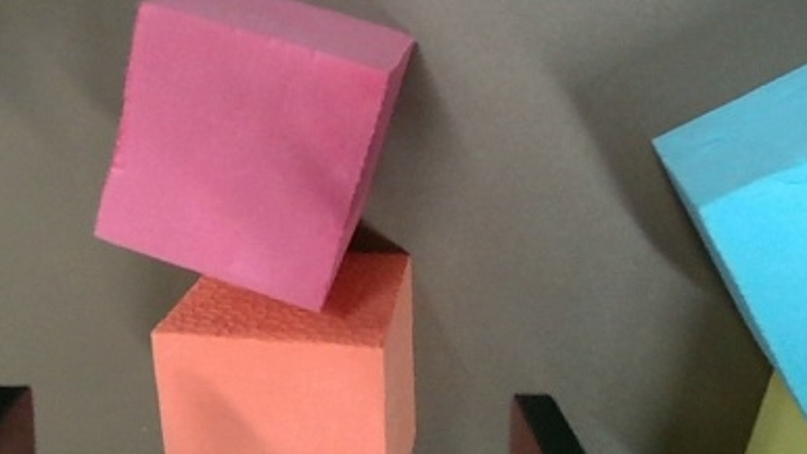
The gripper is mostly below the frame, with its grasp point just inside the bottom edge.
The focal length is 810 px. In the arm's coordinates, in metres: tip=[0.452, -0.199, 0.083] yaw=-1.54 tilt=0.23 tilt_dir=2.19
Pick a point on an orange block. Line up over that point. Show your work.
Orange block: pixel (287, 404)
Where the gripper would land: (307, 359)
Offset right in the picture ≈ -0.005 m
Offset up in the picture ≈ -0.013 m
Picture right, in the arm's axes = (cos(yaw), sin(yaw)) = (cos(-1.54), sin(-1.54)) = (0.031, -1.000)
Picture up, in the arm's axes = (-sin(yaw), cos(yaw)) = (1.000, 0.031)
Move = offset right × picture right + offset up × picture up = -0.005 × (0.031, -1.000) + (-0.013) × (1.000, 0.031) = (-0.013, 0.005) m
New position = tip + move = (0.452, -0.199) + (-0.013, 0.005) = (0.439, -0.194) m
Length of the move = √((-0.013)² + 0.005²) = 0.014 m
Lined up already (within 0.02 m)? 0.014 < 0.02, so yes
